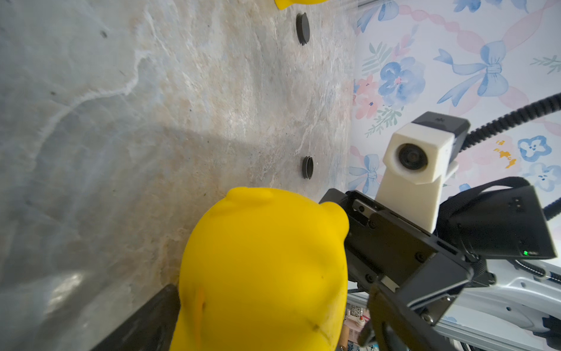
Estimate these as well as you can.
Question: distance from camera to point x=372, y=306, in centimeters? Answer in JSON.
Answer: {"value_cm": 9.0}

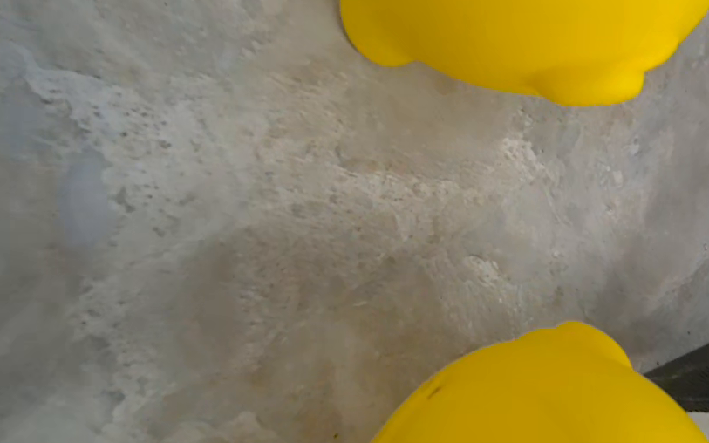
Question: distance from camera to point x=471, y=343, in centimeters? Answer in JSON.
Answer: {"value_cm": 19.0}

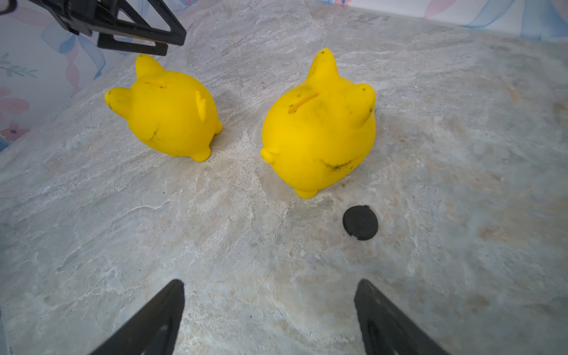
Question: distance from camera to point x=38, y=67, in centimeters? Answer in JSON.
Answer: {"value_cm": 43.9}

